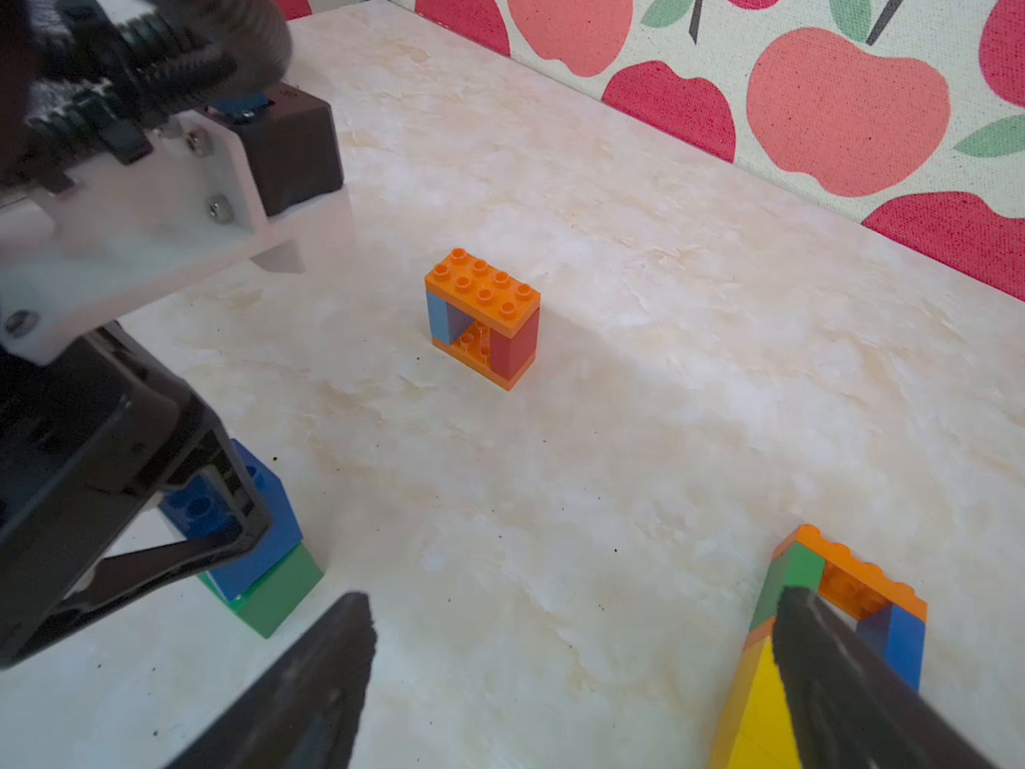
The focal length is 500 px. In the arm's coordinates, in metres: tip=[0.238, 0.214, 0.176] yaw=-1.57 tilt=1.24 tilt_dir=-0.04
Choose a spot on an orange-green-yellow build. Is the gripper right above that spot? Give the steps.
Orange-green-yellow build: pixel (758, 701)
Going straight down, the gripper lands at: (523, 752)
Gap right in the picture ≈ 0.095 m
Gap up in the picture ≈ 0.014 m
Picture right, in the arm's axes = (cos(yaw), sin(yaw)) = (cos(-1.57), sin(-1.57)) = (0.001, -1.000)
Picture up, in the arm's axes = (-sin(yaw), cos(yaw)) = (1.000, 0.001)
Move = gap right · picture right + gap up · picture up = 0.095 · (0.001, -1.000) + 0.014 · (1.000, 0.001) = (0.014, -0.095) m
New position = tip + move = (0.238, 0.214) + (0.014, -0.095) = (0.252, 0.119) m
Distance to move = √(0.014² + (-0.095)²) = 0.096 m
Lined up (within 0.02 m)? 0.096 ≥ 0.02, so no
